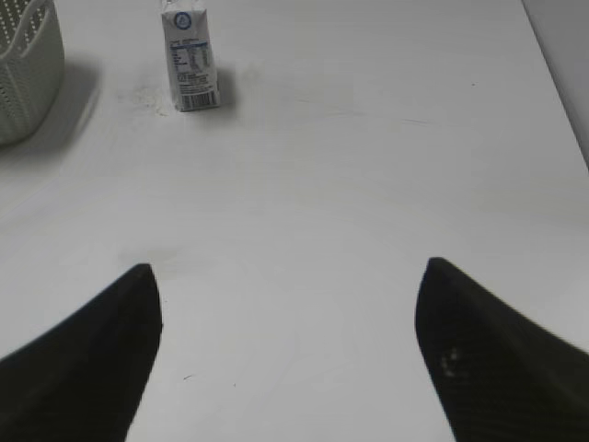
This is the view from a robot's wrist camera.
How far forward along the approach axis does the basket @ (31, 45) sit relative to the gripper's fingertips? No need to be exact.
About 11 inches
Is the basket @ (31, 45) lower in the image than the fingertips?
No
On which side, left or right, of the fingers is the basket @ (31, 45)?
Left
